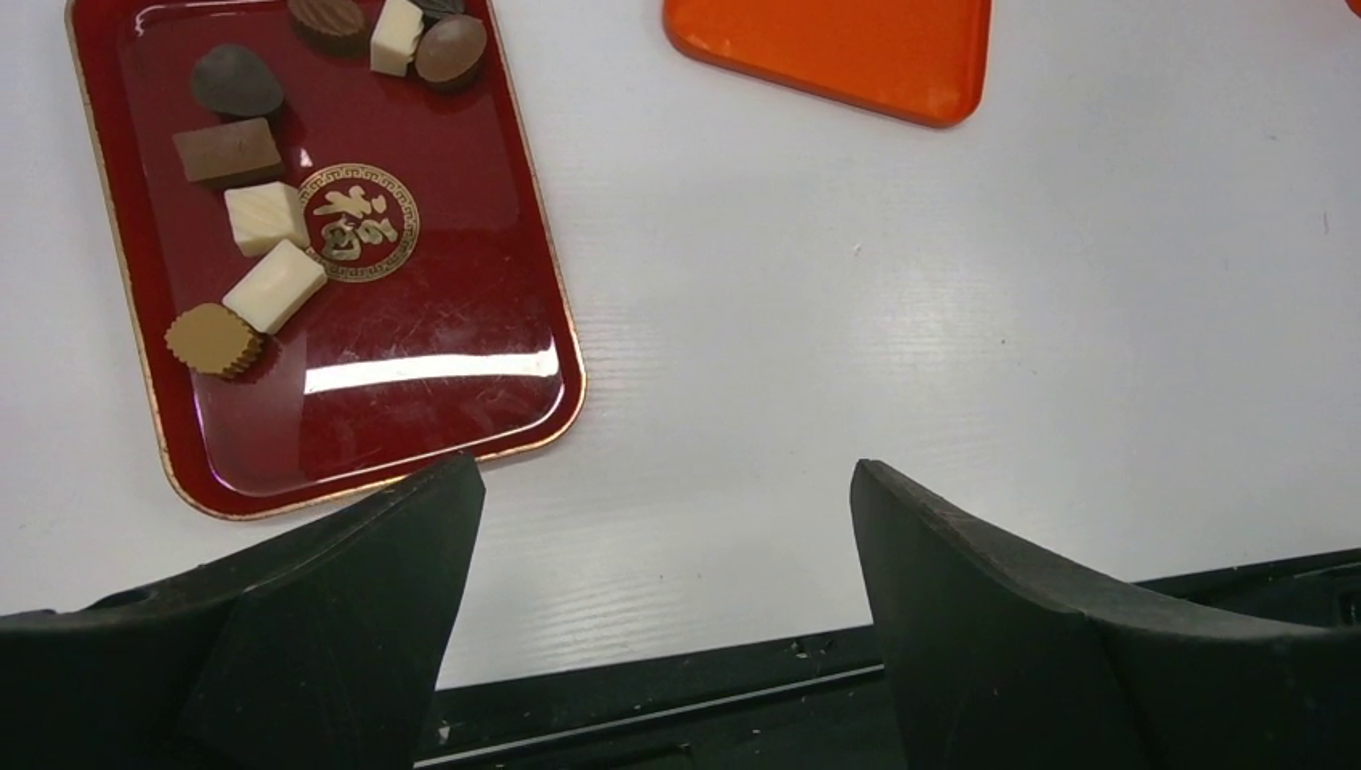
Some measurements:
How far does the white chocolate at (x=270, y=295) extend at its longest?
approx. 3.5 cm

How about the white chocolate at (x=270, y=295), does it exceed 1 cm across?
yes

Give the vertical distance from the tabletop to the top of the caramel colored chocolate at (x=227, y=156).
approx. 1.9 cm

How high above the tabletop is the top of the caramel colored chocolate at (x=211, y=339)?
approx. 2.1 cm

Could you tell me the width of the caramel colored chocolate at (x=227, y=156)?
approx. 2.4 cm

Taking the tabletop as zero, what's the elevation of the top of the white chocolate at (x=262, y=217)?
approx. 1.8 cm

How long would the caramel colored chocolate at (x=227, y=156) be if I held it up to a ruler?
approx. 3.6 cm

